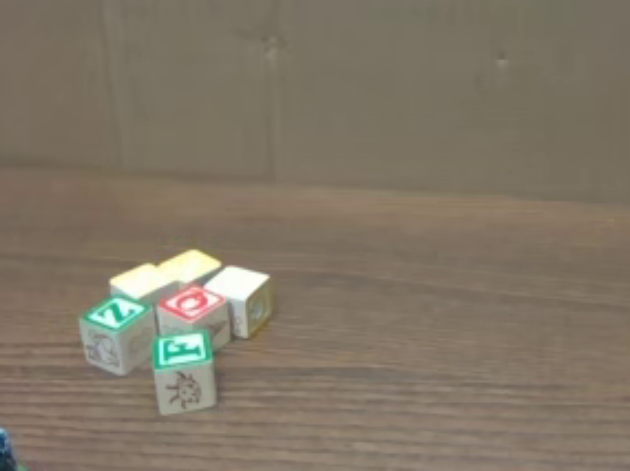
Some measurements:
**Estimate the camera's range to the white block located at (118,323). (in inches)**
15.6 in

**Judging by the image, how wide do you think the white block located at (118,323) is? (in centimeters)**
4.2 cm

